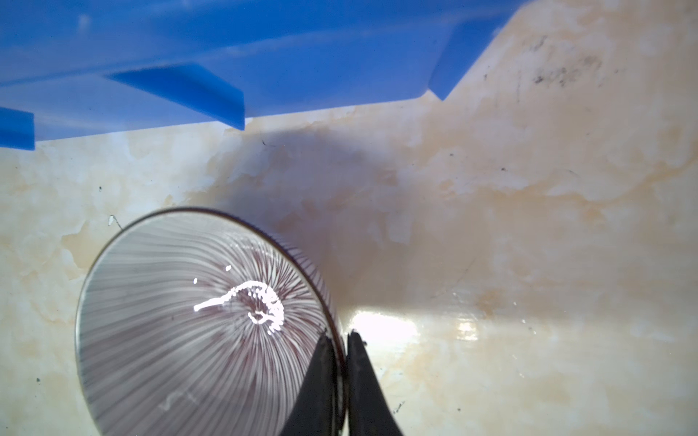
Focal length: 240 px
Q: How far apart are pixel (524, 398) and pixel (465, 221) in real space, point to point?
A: 8.9 cm
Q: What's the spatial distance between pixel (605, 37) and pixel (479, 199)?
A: 8.2 cm
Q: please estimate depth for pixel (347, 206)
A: 13.4 cm
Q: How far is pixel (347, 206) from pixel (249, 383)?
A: 10.3 cm
